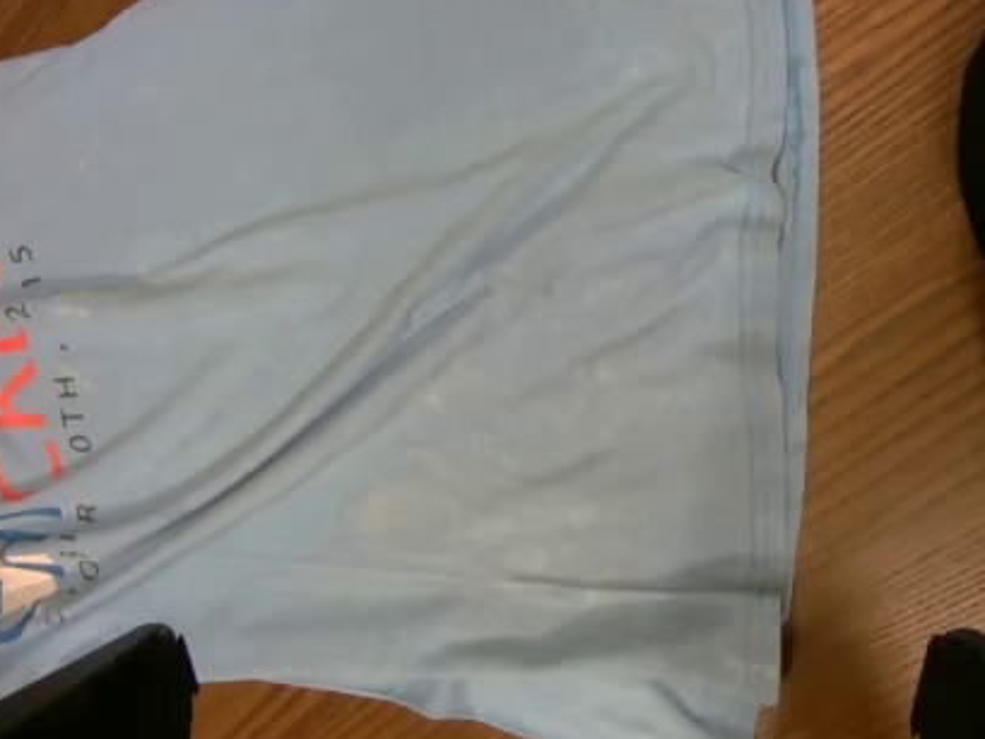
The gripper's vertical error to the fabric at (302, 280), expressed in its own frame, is 1.9 in down.
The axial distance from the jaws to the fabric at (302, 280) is 12.3 in.
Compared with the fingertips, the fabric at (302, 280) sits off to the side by 5.2 in to the left.
